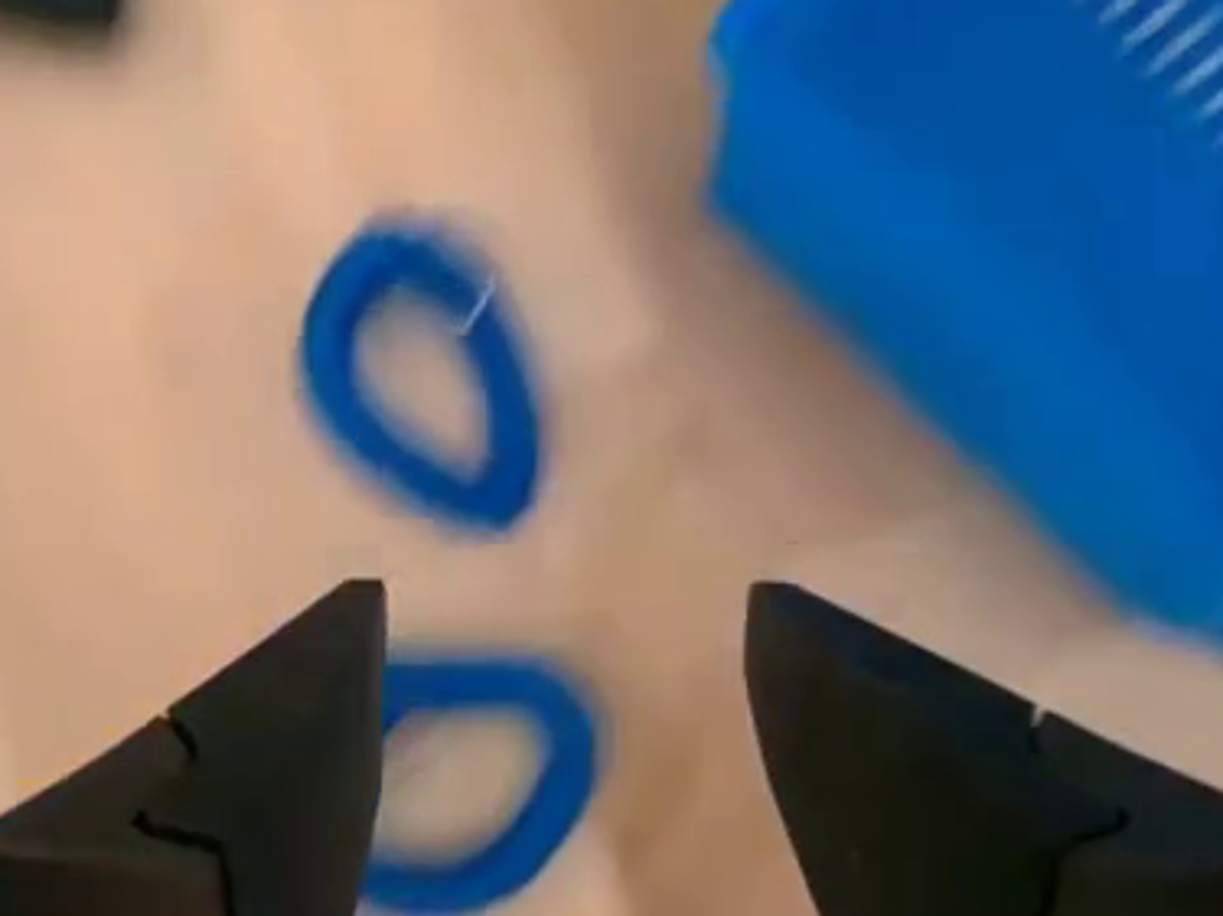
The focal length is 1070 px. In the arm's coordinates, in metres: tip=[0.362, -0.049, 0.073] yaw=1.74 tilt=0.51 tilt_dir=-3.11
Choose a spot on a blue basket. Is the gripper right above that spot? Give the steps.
Blue basket: pixel (1126, 148)
Where the gripper would land: (504, 618)
Gap right in the image ≈ 0.130 m
Gap up in the image ≈ 0.095 m
Image right, in the arm's axes = (cos(yaw), sin(yaw)) = (cos(1.74), sin(1.74)) = (-0.168, 0.986)
Image up, in the arm's axes = (-sin(yaw), cos(yaw)) = (-0.986, -0.168)
Move = gap right * image right + gap up * image up = 0.130 * (-0.168, 0.986) + 0.095 * (-0.986, -0.168) = (-0.116, 0.112) m
Target = tip + move = (0.362, -0.049) + (-0.116, 0.112) = (0.246, 0.063) m
Distance to move = sqrt((-0.116)^2 + 0.112^2) = 0.161 m
Lined up (within 0.02 m)? 0.161 >= 0.02, so no
